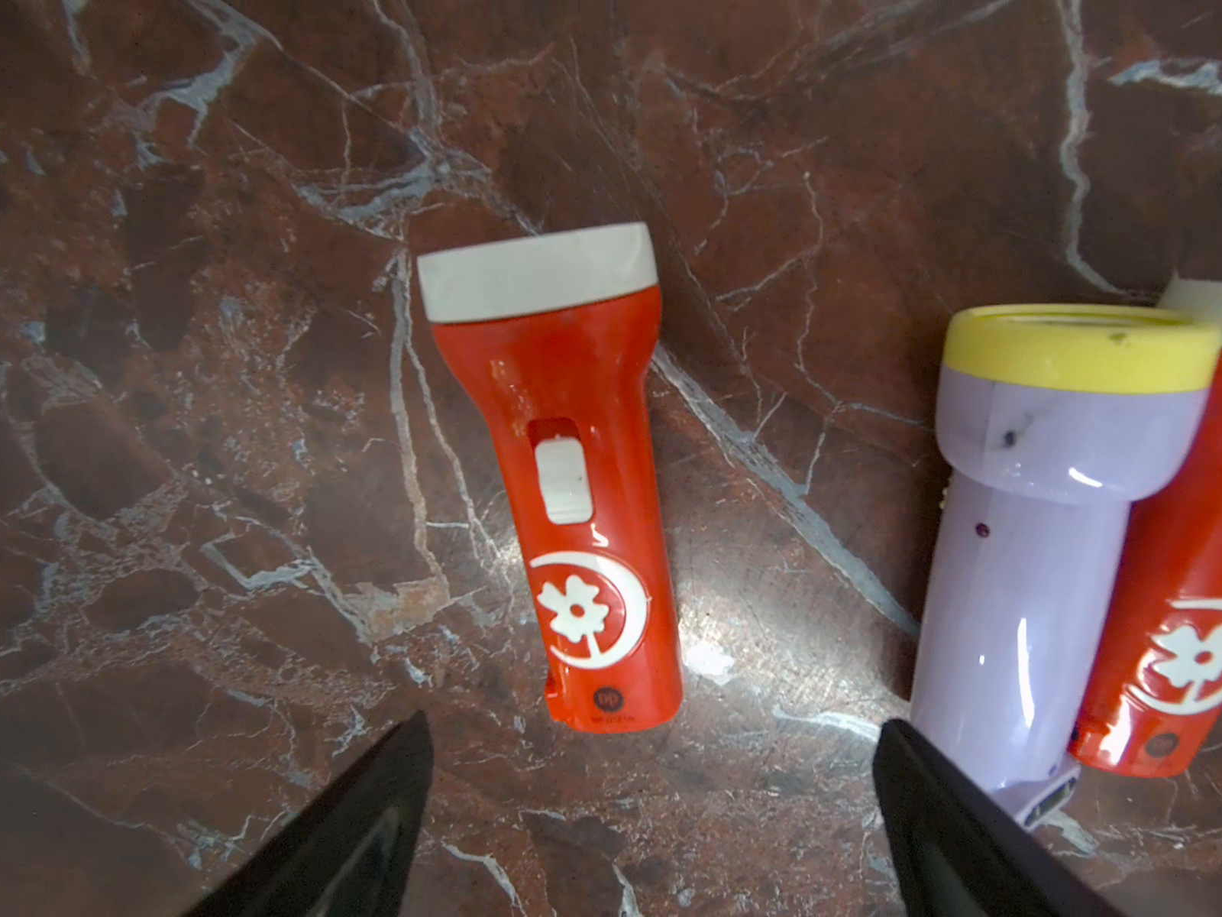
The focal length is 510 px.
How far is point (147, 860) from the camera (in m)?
0.195
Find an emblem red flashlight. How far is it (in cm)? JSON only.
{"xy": [544, 307], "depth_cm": 9.0}
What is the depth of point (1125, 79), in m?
0.117
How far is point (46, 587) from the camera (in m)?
0.164
